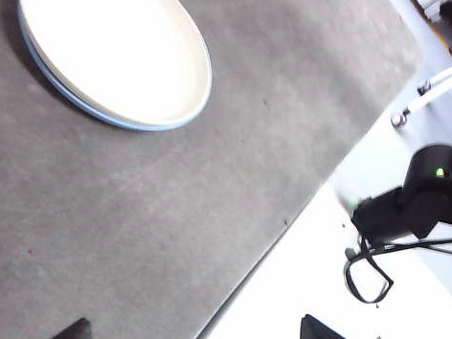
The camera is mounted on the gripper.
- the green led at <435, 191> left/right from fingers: Right: 0.244 m
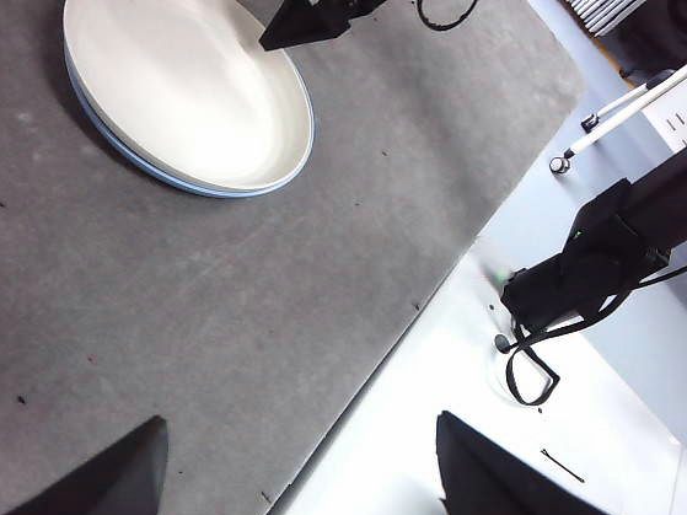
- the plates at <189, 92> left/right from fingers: Left: 0.092 m
